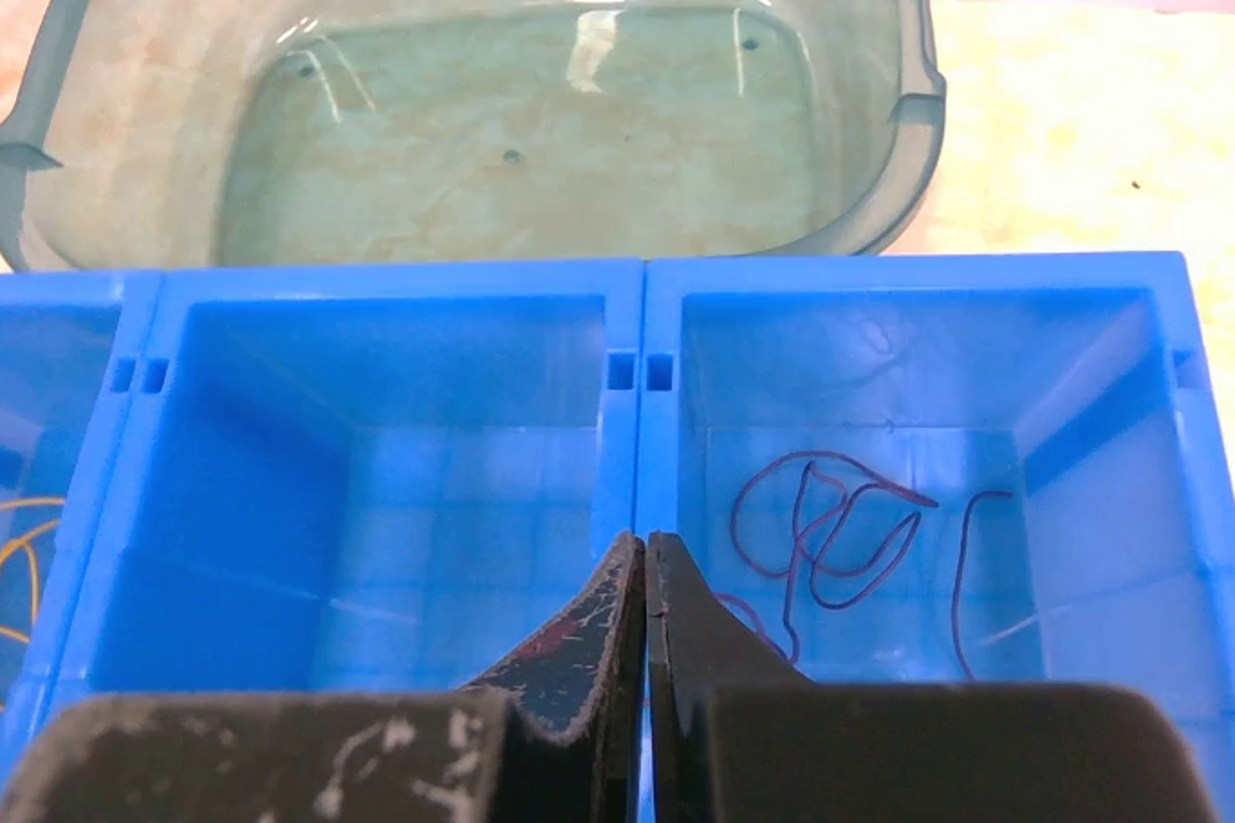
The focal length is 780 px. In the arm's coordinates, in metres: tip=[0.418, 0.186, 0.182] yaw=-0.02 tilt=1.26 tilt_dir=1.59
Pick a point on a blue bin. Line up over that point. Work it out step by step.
Blue bin: at (988, 370)
Where the gripper would land: (695, 652)
Offset right in the picture ~ 0.104 m
Offset up in the picture ~ 0.086 m
Picture right, in the arm's axes = (cos(yaw), sin(yaw)) = (cos(-0.02), sin(-0.02)) = (1.000, -0.020)
Picture up, in the arm's axes = (-sin(yaw), cos(yaw)) = (0.020, 1.000)
Move = offset right * picture right + offset up * picture up = 0.104 * (1.000, -0.020) + 0.086 * (0.020, 1.000) = (0.106, 0.084) m
Target = tip + move = (0.418, 0.186) + (0.106, 0.084) = (0.524, 0.270) m
Distance to move = sqrt(0.106**2 + 0.084**2) = 0.135 m
Lined up already (within 0.02 m)? 0.135 >= 0.02, so no
